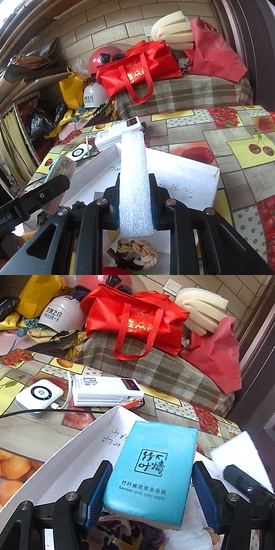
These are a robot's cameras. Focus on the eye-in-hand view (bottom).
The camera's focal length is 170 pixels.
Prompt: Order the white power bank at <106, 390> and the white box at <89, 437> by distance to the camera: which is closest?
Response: the white box

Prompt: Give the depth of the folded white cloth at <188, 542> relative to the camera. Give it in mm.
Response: 115 millimetres

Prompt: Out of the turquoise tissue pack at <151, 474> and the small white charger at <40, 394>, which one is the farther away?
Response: the small white charger

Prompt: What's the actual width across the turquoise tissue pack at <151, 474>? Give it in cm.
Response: 4.7 centimetres

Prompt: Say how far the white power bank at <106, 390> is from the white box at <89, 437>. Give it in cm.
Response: 12.3 centimetres

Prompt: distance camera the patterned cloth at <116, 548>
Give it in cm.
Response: 9.1 centimetres

